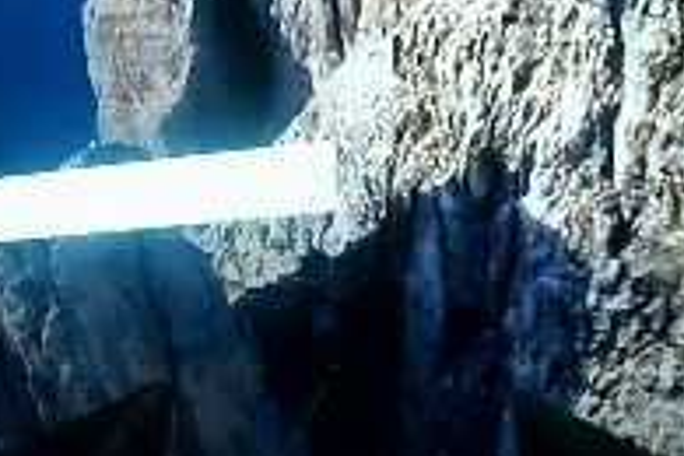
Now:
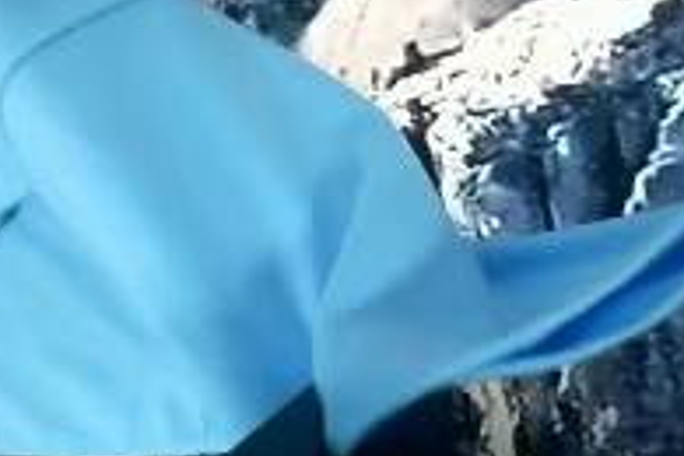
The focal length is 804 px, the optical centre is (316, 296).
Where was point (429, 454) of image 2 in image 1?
on the gripper
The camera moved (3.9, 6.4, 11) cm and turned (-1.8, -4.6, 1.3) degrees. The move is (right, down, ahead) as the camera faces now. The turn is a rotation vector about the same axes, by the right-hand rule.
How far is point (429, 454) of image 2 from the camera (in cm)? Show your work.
Same point in image 1: it moves with the camera, so can't triangulate
Depth by eye ≈ 15.2 cm
